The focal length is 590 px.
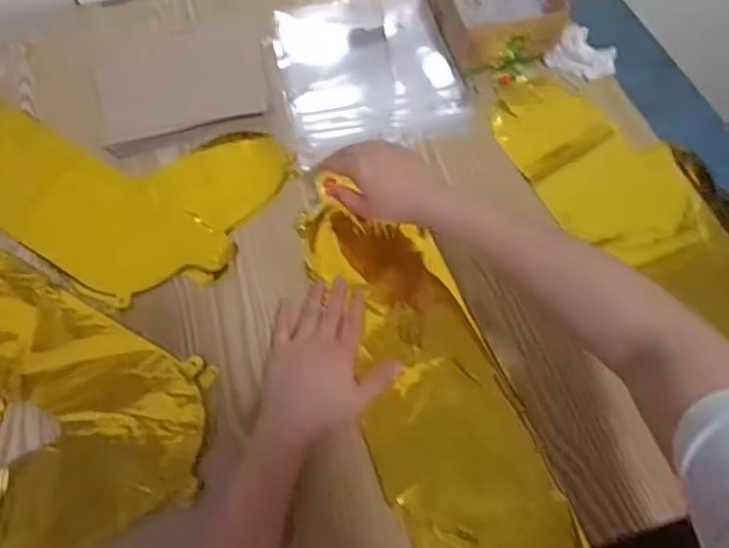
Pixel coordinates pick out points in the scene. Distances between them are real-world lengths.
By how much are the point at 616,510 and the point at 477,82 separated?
0.474 meters

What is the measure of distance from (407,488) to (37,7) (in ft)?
2.567

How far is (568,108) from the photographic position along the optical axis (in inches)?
27.01

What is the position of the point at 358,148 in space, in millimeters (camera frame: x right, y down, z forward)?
(-6, -117, 541)

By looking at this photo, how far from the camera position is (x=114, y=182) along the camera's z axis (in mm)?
656

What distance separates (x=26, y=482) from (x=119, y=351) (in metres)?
0.130

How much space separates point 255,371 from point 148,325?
0.119 meters

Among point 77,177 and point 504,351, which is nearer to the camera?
point 504,351

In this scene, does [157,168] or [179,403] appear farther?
[157,168]

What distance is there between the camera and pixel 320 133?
67.8 cm

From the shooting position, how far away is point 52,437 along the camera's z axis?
530mm

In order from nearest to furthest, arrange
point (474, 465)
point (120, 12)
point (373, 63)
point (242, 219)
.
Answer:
1. point (474, 465)
2. point (242, 219)
3. point (373, 63)
4. point (120, 12)

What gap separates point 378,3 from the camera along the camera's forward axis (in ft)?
2.575

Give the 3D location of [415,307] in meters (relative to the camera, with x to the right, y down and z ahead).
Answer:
(0.049, 0.032, 0.583)

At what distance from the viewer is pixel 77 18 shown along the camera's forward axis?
0.787 meters

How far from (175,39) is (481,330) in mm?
543

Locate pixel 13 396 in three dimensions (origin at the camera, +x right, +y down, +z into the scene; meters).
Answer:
(-0.322, 0.111, 0.538)

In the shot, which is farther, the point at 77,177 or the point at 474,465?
the point at 77,177

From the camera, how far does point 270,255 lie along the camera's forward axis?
1.996 feet

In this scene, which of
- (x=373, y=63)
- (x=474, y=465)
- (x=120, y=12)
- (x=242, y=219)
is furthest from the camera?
(x=120, y=12)

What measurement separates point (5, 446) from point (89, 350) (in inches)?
4.14

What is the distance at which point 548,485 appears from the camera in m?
0.510

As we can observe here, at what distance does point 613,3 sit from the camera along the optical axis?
0.757 meters
